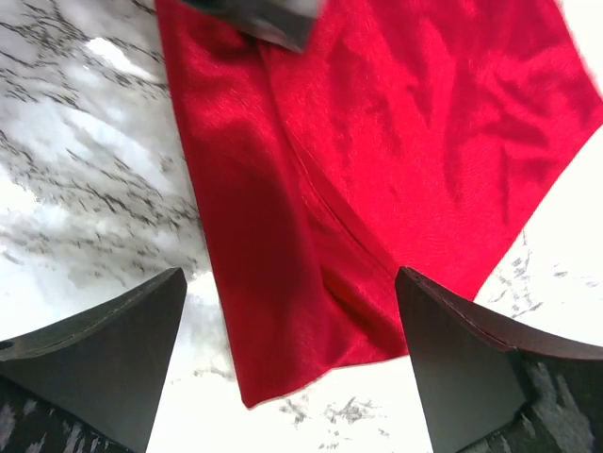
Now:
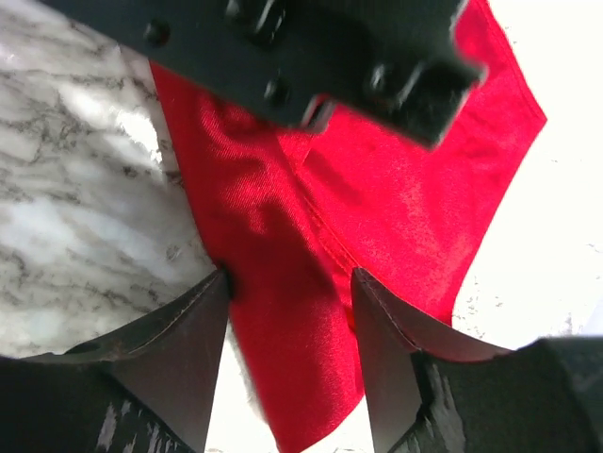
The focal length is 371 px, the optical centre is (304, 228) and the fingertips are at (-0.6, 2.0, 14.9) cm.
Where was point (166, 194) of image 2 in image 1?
[159, 106]
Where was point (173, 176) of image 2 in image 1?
[164, 88]
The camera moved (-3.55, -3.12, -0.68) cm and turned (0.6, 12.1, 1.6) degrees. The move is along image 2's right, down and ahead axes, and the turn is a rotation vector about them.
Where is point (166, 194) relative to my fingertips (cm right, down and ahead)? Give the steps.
Same point in image 1: (159, 106)
Lens distortion: small
Without the rotation = (159, 106) rotated by (-0.6, -12.1, -1.6) degrees = (56, 102)
Parallax in x = 56 - 166 = -110 px
Pixels from centre = 56 - 304 = -248 px
Depth = (focal length * move right - pixels from centre * move ahead) / parallax = (371 * (-3.55) - (-248) * (-0.68)) / (-110) = (-1317.05 - 168.64) / (-110) = -1485.69 / (-110) = 13.5 cm
Right of the camera = (x - centre x) * depth / focal length = (166 - 304) * 13.5 / 371 = -5.0 cm
Down from the camera = (y - centre y) * depth / focal length = (194 - 228) * 13.5 / 371 = -1.2 cm
Offset = (right, down, depth) - fingertips = (-5.0, -1.2, 13.5) - (-0.6, 2.0, 14.9) = (-4.4, -3.2, -1.4) cm
Between the fingers? no
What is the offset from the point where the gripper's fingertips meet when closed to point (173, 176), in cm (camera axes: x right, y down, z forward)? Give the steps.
Same point in image 1: (164, 88)
Lens distortion: small
Without the rotation = (164, 88) rotated by (-0.6, -12.1, -1.6) degrees = (62, 82)
Parallax in x = 62 - 173 = -111 px
Pixels from centre = 62 - 304 = -242 px
Depth = (focal length * move right - pixels from centre * move ahead) / parallax = (371 * (-3.55) - (-242) * (-0.68)) / (-111) = (-1317.05 - 164.56) / (-111) = -1481.61 / (-111) = 13.3 cm
Right of the camera = (x - centre x) * depth / focal length = (173 - 304) * 13.3 / 371 = -4.7 cm
Down from the camera = (y - centre y) * depth / focal length = (176 - 228) * 13.3 / 371 = -1.9 cm
Offset = (right, down, depth) - fingertips = (-4.7, -1.9, 13.3) - (-0.6, 2.0, 14.9) = (-4.1, -3.9, -1.6) cm
Between the fingers? no
